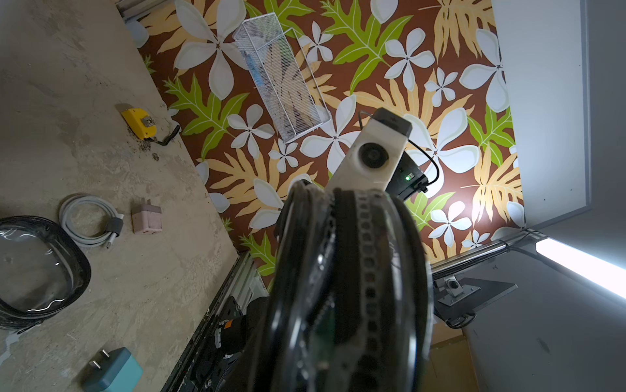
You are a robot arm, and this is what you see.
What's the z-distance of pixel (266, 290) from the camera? 79.0 cm
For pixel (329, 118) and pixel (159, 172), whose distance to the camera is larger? pixel (329, 118)
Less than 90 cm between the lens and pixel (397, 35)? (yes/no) yes
